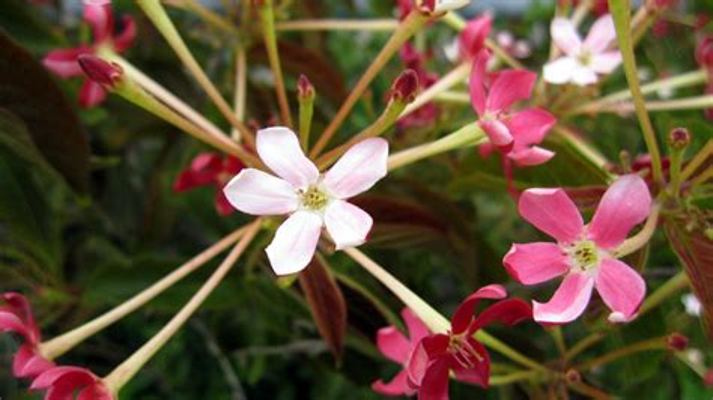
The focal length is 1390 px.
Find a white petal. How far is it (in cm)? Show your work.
Position in the image: (260, 193)
Endpoints: (226, 187), (298, 202)
Size in the image = sqrt((298 - 226)^2 + (202 - 187)^2) = 74 px
Real size ≈ 1.5 cm
Depth = focal length * real size / size in the image = 1390 * 1.5 / 74 = 28.2 cm
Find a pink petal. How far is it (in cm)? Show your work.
Position in the image: (620, 211)
Endpoints: (597, 244), (641, 179)
Size in the image = sqrt((641 - 597)^2 + (244 - 179)^2) = 78 px
Real size ≈ 1.6 cm
Depth = focal length * real size / size in the image = 1390 * 1.6 / 78 = 28.5 cm
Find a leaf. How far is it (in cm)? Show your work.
Position in the image: (325, 304)
Endpoints: (313, 259), (340, 360)
Size in the image = sqrt((340 - 313)^2 + (360 - 259)^2) = 105 px
Real size ≈ 2.4 cm
Depth = focal length * real size / size in the image = 1390 * 2.4 / 105 = 31.8 cm
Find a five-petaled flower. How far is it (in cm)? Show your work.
Position in the image: (307, 196)
Endpoints: (233, 206), (385, 173)
Size in the image = sqrt((385 - 233)^2 + (206 - 173)^2) = 156 px
Real size ≈ 3.1 cm
Depth = focal length * real size / size in the image = 1390 * 3.1 / 156 = 27.6 cm
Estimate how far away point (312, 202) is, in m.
0.286
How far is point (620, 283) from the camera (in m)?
0.282
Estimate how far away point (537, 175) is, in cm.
33.1
